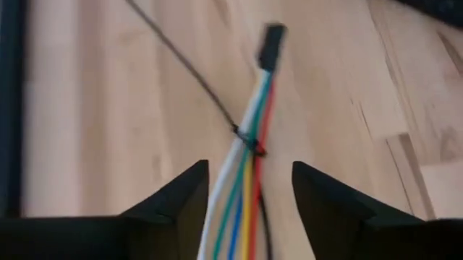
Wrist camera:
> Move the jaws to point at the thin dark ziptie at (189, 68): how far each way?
left: 5.3 centimeters; up: 3.5 centimeters
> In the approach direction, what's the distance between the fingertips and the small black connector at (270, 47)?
14.8 centimeters
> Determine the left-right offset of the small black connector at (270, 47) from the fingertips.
right: 2.5 centimeters
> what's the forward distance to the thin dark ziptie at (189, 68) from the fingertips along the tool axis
14.0 centimeters
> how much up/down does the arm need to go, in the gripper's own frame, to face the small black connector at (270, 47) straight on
up: 5.6 centimeters
